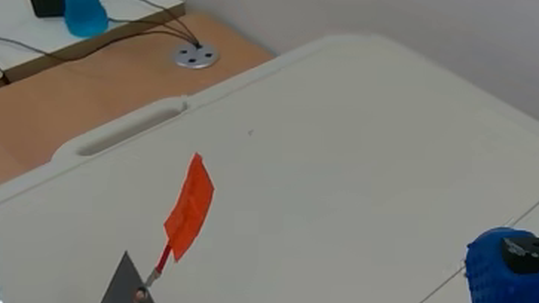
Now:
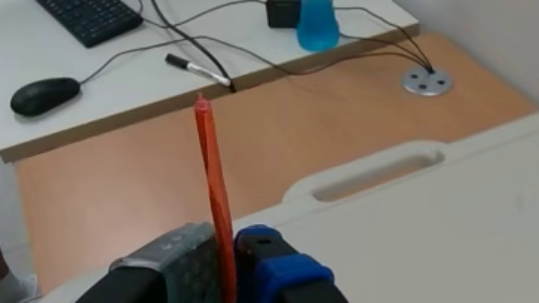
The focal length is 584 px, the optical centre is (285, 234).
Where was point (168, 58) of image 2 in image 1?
out of view
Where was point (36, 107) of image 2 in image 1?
out of view
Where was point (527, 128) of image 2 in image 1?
[256, 75]
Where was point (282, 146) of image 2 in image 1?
[64, 129]
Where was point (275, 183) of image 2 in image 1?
hidden
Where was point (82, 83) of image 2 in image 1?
out of view
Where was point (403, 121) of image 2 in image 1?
[177, 92]
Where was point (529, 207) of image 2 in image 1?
[259, 136]
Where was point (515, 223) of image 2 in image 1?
[249, 150]
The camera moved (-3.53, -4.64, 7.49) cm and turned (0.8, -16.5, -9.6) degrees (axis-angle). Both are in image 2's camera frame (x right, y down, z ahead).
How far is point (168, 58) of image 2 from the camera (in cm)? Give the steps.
Match in image 1: out of view, so can't triangulate
Depth by eye: about 92.9 cm
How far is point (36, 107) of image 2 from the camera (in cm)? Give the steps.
Match in image 1: out of view, so can't triangulate
Depth by eye: about 85.4 cm
